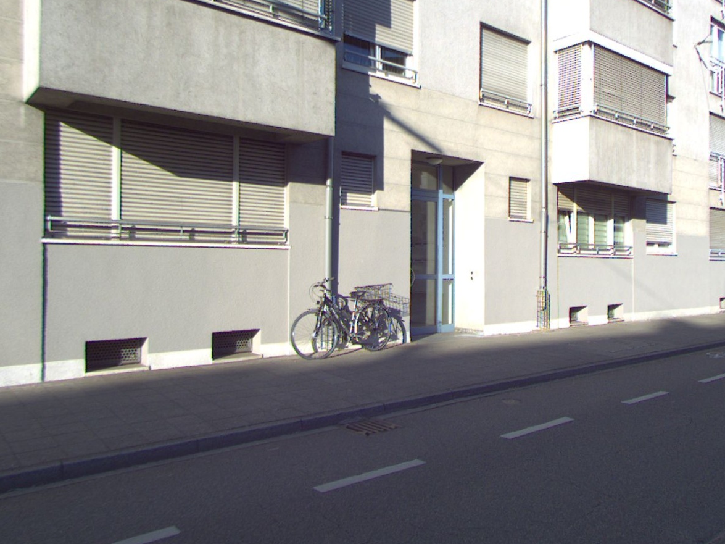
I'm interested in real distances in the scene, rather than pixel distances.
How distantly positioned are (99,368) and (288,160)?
3656 mm

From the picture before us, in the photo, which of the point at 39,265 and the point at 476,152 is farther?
the point at 476,152

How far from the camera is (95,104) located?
288 inches

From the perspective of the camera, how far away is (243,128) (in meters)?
8.44

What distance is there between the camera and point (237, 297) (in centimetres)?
844

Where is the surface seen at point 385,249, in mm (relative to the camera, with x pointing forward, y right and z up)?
(9925, 386, 349)

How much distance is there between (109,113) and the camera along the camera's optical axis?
7423mm

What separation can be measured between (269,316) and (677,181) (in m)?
12.4

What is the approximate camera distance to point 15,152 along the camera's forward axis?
22.4ft

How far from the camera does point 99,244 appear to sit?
7.37 m

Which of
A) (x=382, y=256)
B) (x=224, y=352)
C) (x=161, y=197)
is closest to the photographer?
(x=161, y=197)

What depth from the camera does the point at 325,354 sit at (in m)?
8.68

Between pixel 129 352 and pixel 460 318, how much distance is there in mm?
6310

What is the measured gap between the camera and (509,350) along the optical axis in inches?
373

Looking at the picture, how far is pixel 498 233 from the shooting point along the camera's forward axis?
38.0 ft

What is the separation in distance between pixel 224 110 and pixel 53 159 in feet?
6.49

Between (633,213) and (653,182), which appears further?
(633,213)

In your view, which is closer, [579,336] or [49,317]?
[49,317]

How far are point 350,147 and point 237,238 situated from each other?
230 centimetres

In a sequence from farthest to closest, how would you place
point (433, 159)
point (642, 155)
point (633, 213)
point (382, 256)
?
1. point (633, 213)
2. point (642, 155)
3. point (433, 159)
4. point (382, 256)

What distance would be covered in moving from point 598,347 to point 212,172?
21.9 ft

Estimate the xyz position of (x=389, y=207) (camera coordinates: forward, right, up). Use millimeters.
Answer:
(9962, 445, 1019)

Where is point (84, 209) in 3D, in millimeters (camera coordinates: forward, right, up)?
(7356, -3244, 706)
